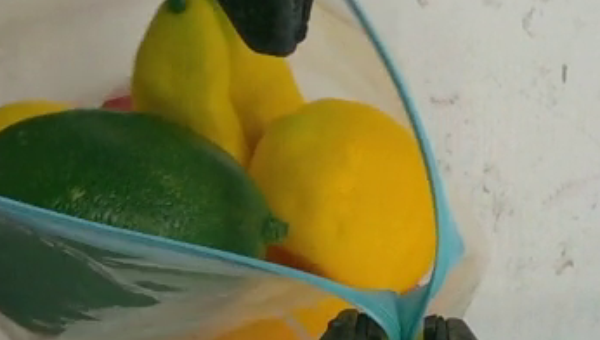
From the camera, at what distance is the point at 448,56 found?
46.0cm

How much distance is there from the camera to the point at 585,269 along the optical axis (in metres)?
0.47

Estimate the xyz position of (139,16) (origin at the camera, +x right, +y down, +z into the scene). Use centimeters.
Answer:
(-7.9, -7.7, 40.9)

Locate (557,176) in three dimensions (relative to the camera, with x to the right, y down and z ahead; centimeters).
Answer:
(16.8, 0.3, 47.4)

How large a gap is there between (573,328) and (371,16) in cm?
23.5

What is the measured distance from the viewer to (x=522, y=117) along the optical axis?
1.546 ft

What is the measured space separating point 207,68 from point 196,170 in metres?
0.04

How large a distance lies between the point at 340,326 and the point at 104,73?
0.30 meters

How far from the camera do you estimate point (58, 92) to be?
39.3 cm

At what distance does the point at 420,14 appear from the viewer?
457 millimetres

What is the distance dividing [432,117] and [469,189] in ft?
0.16

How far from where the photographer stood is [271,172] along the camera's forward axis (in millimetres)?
224

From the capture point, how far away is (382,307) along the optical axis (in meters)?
0.13

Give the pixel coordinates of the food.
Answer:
(352,191)

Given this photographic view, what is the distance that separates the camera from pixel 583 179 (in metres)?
0.48
